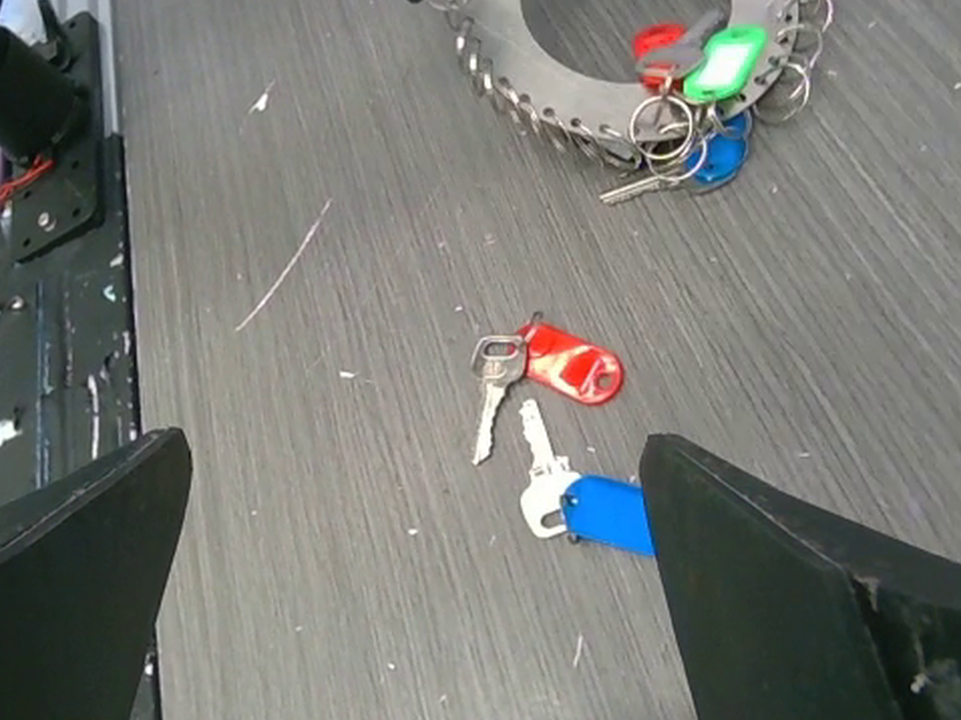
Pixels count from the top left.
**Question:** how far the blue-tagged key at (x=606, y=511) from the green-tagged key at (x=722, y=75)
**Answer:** 0.168 metres

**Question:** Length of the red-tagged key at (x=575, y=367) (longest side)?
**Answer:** 0.042 metres

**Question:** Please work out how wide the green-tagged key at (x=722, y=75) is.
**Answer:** 0.020 metres

